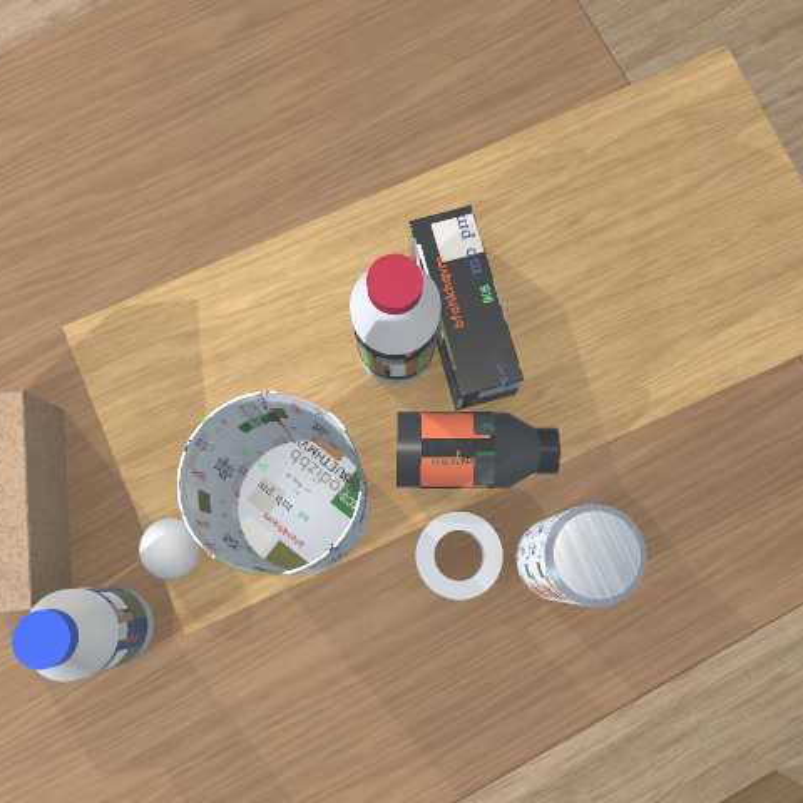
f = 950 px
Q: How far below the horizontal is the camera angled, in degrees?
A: 80 deg.
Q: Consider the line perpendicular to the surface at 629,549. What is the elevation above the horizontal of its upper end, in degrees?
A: 89 deg.
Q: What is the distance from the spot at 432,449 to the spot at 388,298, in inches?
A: 5 inches.
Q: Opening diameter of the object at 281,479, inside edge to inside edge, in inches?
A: 3 inches.
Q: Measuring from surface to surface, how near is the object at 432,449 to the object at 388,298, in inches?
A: 1 inch.
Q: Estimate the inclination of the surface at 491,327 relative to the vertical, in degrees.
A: 90 deg.
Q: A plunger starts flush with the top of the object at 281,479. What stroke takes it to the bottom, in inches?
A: 6 inches.
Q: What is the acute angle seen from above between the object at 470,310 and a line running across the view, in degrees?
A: 75 deg.
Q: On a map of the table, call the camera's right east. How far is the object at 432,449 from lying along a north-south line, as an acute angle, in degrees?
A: 89 deg.
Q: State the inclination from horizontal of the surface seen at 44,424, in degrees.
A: 90 deg.
